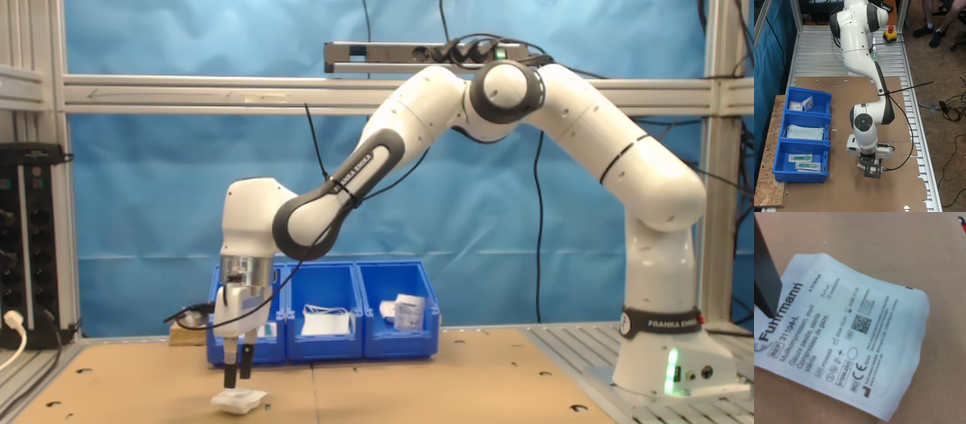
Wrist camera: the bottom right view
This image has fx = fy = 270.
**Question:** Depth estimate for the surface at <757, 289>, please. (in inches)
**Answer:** 3.9 in

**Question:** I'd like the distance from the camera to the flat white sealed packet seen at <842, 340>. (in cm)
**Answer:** 12.4 cm

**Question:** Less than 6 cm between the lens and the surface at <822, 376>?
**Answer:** No

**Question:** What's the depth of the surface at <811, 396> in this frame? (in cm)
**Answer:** 13.9 cm

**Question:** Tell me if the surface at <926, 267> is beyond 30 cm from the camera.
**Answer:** No

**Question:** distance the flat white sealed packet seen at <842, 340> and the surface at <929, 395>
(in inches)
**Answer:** 2.4 in

